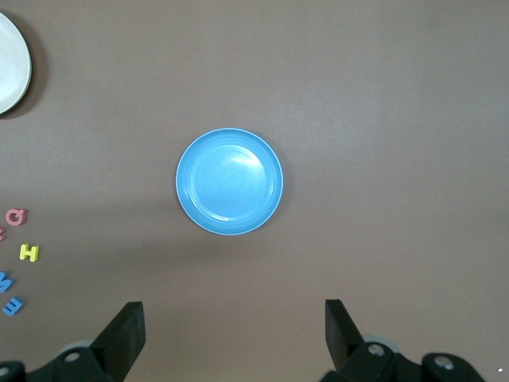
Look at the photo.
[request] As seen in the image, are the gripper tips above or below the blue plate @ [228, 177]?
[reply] Below.
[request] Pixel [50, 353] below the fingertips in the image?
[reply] Yes.
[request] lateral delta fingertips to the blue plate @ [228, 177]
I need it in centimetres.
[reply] 3.7 cm left.
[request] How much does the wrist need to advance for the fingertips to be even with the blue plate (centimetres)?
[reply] 42.6 cm.
